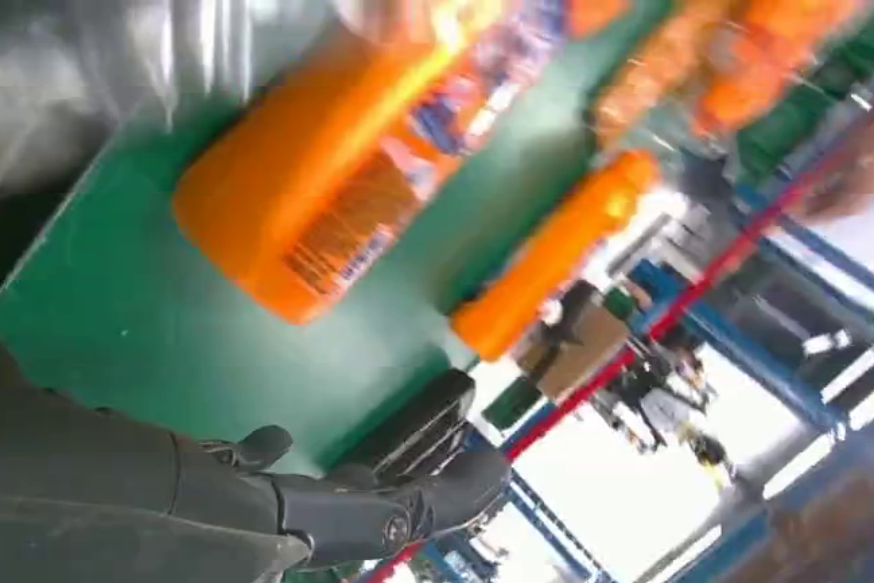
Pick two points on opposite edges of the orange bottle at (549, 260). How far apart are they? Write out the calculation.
Physical size: about 26.0 cm
Edge pixels: (468, 346), (651, 155)
Apparent size = sqrt((651 - 468)^2 + (346 - 155)^2) = 265 px
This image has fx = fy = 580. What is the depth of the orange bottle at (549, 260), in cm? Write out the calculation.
Distance from the camera = focal length * physical size / apparent size = 580 * 26.0 / 265 = 56.9 cm
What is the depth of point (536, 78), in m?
0.390
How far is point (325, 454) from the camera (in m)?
0.758
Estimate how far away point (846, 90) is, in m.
2.231
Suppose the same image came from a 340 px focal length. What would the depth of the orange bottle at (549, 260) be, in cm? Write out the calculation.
Distance from the camera = focal length * physical size / apparent size = 340 * 26.0 / 265 = 33.4 cm
